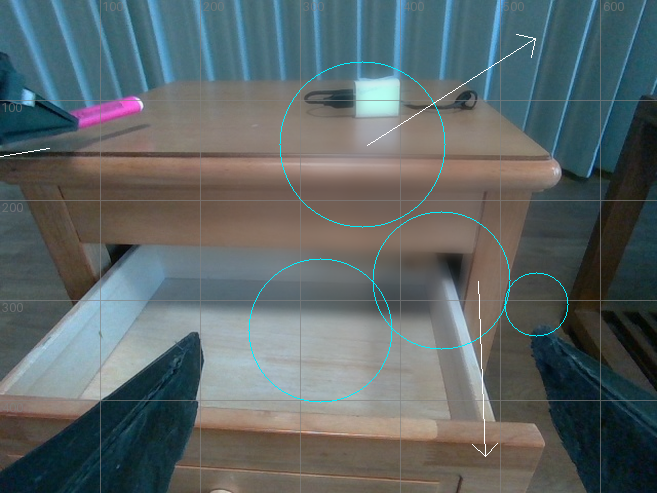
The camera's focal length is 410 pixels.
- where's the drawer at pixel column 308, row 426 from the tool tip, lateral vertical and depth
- Left: 0.8 in, then down: 5.1 in, then forward: 2.8 in
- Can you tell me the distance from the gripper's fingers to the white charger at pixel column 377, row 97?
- Roughly 15.3 in
